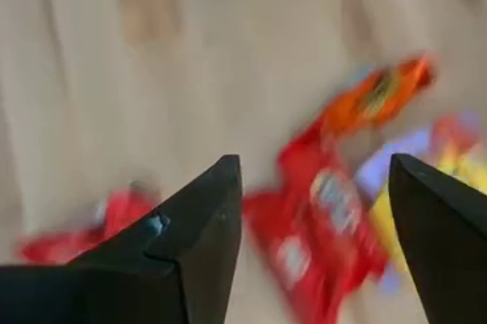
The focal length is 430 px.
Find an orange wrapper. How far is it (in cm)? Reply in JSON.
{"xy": [365, 106], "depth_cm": 23.5}
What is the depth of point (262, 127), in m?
0.26
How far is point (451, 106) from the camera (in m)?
0.25
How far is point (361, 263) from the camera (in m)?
0.23
